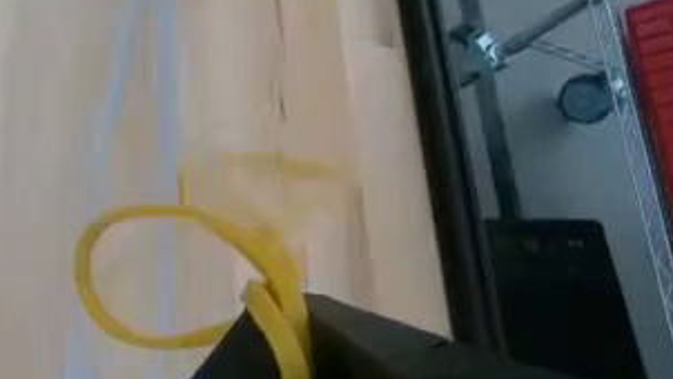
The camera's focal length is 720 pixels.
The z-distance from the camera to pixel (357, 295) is 15.9 inches.
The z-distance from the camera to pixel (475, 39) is 62.5 inches.
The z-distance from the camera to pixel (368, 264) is 16.3 inches.
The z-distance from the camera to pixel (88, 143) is 13.2 inches.
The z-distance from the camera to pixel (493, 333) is 16.9 inches.
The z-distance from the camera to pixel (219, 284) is 13.9 inches.
